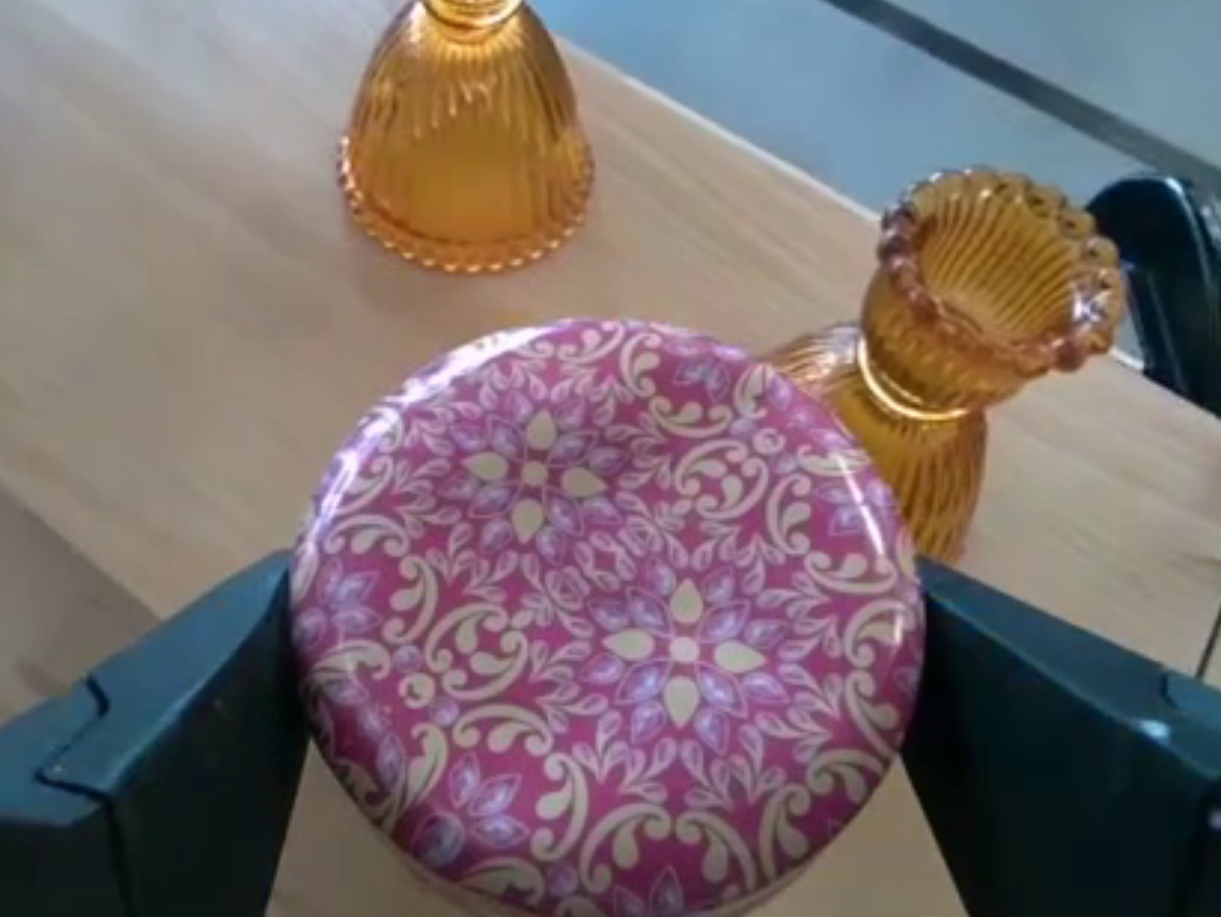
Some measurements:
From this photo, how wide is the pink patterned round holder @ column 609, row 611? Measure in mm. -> About 57mm across.
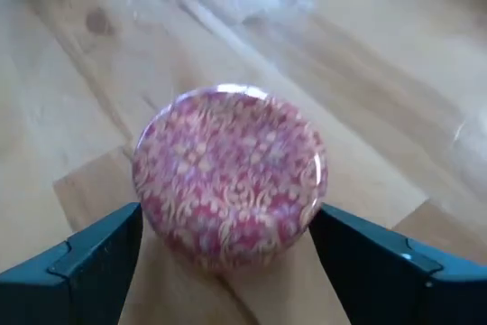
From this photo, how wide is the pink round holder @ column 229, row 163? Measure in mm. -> About 60mm across.
